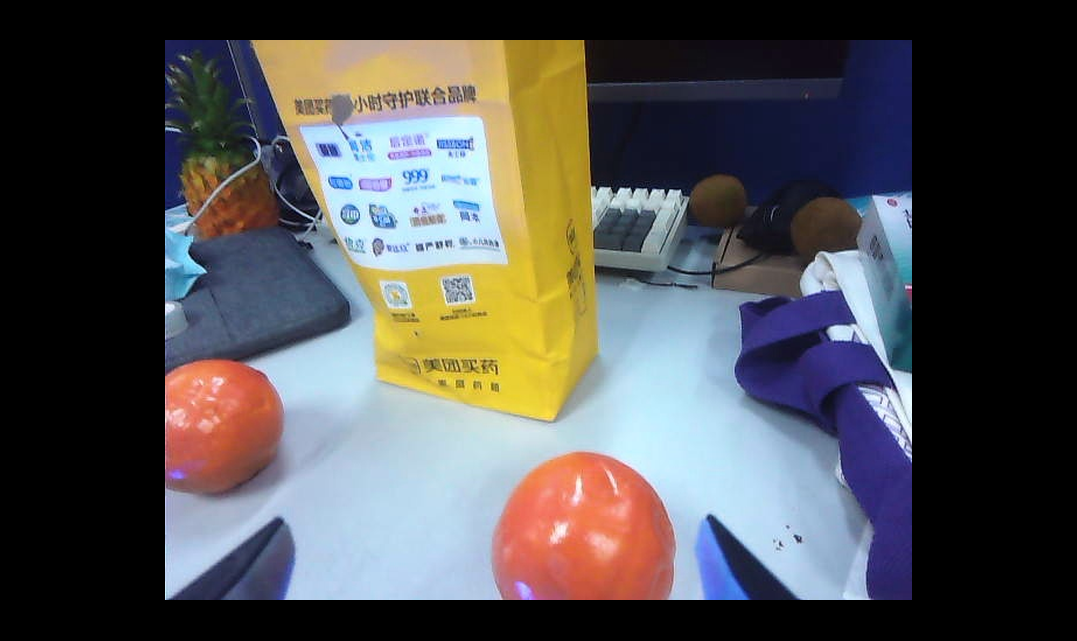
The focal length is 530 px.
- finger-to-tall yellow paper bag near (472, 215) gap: 0.23 m
